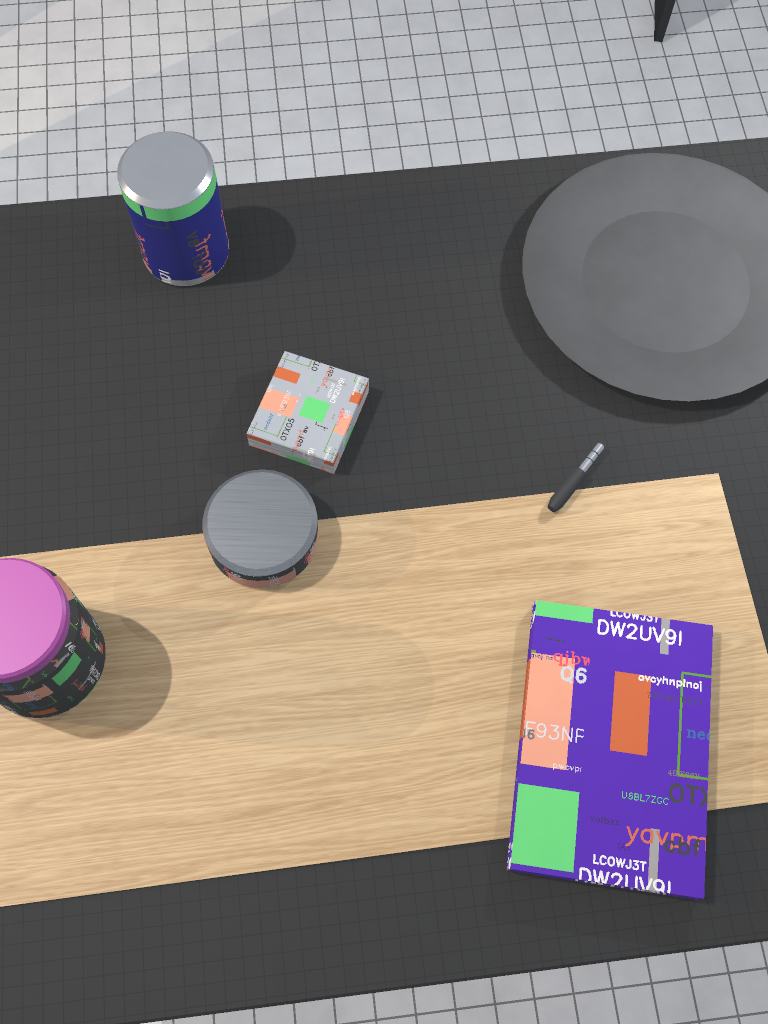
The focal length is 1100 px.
Along the viewing direction, how far away is the box near (308,412)?
Options: 41 cm | 124 cm | 86 cm | 60 cm
-> 86 cm
Along the viewing direction, how far away is the can near (174,207)?
Options: 83 cm | 161 cm
-> 83 cm
Along the viewing direction, how far away is the plate near (655,275)?
Options: 162 cm | 280 cm | 94 cm
-> 94 cm
Along the viewing direction, how far away is the point at (296,458)?
Options: 44 cm | 23 cm | 86 cm
-> 86 cm
Along the viewing direction, how far away is the point at (585,206)?
Options: 197 cm | 46 cm | 408 cm | 95 cm
-> 95 cm
Along the viewing direction, how far away is the plug near (573,481)?
Options: 18 cm | 183 cm | 85 cm | 40 cm
-> 85 cm
